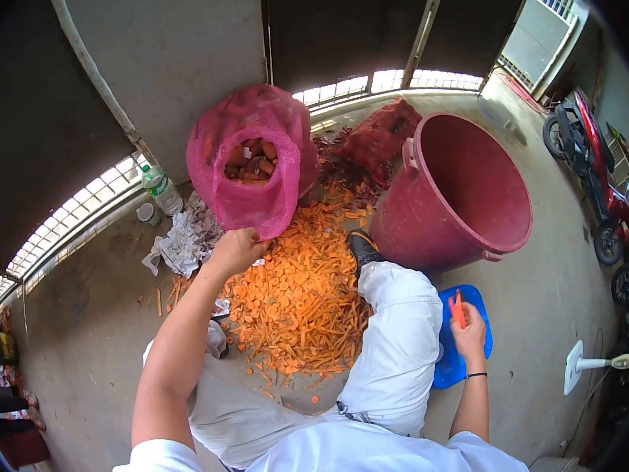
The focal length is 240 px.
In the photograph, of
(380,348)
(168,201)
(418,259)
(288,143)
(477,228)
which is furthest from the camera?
(168,201)

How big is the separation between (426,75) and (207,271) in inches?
73.82

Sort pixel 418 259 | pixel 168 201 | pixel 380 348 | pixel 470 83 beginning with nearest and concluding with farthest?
pixel 380 348
pixel 418 259
pixel 168 201
pixel 470 83

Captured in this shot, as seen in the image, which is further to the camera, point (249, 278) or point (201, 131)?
point (249, 278)

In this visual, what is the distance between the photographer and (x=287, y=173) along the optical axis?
0.647m

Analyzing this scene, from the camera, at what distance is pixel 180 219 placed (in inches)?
32.03

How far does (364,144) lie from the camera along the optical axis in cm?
102.0

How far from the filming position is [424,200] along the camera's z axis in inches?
21.00

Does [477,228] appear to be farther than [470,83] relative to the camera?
No

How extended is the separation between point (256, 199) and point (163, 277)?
548 millimetres

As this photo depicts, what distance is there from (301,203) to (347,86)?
0.741 m

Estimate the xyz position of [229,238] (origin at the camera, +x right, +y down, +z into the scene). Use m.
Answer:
(-0.156, 0.005, 0.428)

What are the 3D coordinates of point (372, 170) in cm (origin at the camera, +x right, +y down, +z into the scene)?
(26.0, -29.0, 103.2)

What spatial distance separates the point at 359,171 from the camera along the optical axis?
1093 millimetres

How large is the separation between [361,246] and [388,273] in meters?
0.414

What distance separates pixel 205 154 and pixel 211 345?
1.794 ft

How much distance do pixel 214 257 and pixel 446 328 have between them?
0.564 m

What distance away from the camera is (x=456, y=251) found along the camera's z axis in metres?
0.548

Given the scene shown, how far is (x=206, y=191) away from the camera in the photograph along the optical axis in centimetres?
68.1

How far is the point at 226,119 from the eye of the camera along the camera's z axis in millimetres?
670

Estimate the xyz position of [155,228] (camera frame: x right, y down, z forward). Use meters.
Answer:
(-0.717, -0.035, 0.924)

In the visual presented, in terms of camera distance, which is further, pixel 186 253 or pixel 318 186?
pixel 318 186

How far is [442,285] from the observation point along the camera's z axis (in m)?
0.931
